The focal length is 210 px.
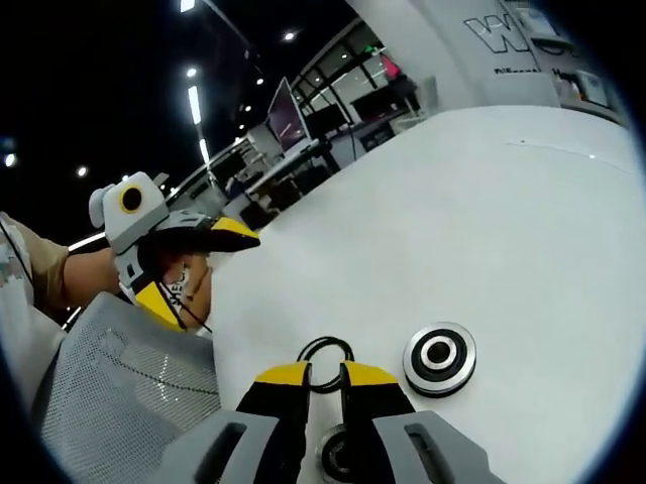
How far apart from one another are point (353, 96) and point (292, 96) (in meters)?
3.215

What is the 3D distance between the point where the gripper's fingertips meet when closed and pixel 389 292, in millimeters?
74

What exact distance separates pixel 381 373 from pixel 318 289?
142mm

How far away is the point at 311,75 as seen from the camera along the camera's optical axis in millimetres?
2847

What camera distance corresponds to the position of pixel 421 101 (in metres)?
1.488

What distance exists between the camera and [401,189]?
309mm

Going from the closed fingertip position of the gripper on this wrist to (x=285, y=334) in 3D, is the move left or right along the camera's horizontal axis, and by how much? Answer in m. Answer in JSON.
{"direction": "left", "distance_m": 0.043}

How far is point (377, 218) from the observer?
0.277m

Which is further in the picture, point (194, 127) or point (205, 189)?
point (205, 189)

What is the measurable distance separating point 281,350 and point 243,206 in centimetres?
330.4

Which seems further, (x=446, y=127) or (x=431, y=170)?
(x=446, y=127)

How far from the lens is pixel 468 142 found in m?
0.328

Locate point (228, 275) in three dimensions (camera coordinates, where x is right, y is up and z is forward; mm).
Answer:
(-201, -40, 412)

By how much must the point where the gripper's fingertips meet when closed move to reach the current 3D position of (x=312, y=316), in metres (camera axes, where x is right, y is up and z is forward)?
(-0.016, 0.005, 0.071)

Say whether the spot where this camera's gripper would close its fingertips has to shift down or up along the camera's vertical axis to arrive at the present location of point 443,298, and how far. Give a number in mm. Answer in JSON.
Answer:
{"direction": "up", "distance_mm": 31}

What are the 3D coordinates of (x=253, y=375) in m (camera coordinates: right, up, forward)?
(-0.067, -0.111, 0.170)

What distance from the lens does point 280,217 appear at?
0.538m

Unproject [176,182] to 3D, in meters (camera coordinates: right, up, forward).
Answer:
(-3.194, 1.602, 3.564)

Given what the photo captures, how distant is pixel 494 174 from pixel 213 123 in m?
4.216

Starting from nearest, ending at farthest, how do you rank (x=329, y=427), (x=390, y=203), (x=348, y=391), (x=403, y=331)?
1. (x=348, y=391)
2. (x=329, y=427)
3. (x=403, y=331)
4. (x=390, y=203)

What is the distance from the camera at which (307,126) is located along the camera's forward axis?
0.525 meters

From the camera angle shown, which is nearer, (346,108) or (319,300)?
(319,300)

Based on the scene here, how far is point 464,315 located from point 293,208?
48.9 cm

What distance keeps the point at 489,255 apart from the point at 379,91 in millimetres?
2827

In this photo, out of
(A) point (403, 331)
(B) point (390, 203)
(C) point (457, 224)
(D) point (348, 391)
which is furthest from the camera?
(B) point (390, 203)

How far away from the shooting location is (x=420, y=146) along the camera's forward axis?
0.442 metres

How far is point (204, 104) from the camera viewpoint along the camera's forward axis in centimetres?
224.8
